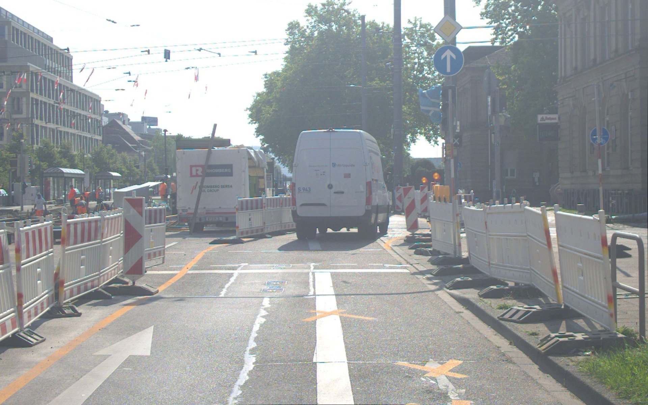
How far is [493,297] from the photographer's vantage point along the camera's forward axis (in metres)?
13.3

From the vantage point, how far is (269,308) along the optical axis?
43.3 feet

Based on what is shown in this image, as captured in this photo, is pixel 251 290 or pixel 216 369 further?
pixel 251 290

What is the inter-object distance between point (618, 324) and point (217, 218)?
24.6 metres

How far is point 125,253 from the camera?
16.3 m

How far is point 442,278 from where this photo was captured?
17.0 metres

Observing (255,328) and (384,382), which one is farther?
(255,328)

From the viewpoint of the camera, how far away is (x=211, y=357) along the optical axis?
963 centimetres

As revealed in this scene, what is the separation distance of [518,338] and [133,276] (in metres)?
7.75

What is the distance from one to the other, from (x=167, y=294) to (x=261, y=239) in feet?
41.7

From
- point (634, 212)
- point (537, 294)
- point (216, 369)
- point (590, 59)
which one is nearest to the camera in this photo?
point (216, 369)

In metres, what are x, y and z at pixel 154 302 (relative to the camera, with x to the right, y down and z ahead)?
(-2.03, 1.25, 14.00)

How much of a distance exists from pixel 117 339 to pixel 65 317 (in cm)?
181

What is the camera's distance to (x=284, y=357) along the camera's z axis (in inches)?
376

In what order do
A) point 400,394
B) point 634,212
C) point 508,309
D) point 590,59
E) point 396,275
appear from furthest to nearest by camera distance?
1. point 590,59
2. point 634,212
3. point 396,275
4. point 508,309
5. point 400,394

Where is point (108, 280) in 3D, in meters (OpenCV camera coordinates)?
(-2.71, 1.03, 14.70)

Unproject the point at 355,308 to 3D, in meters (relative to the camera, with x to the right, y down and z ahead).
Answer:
(0.39, 1.25, 13.20)

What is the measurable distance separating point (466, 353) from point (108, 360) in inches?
120

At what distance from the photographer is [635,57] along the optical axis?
42.8 meters

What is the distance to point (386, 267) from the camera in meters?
19.1

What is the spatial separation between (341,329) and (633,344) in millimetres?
3269

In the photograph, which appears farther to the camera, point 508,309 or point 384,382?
point 508,309

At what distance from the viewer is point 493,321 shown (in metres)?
12.2
